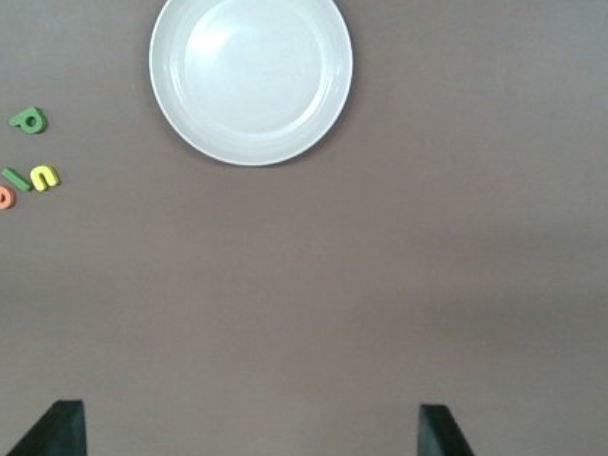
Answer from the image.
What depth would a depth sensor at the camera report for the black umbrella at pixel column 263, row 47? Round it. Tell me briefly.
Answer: I can't see the black umbrella here.
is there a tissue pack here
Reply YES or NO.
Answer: NO
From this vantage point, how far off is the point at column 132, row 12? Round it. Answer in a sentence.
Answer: From where the picture was taken, the point at column 132, row 12 is about 0.56 meters away.
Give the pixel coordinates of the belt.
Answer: The camera can't see the belt from here.
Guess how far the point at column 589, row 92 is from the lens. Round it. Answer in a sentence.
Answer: The range from the camera to the point at column 589, row 92 is 0.58 meters.
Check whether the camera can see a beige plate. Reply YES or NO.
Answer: YES
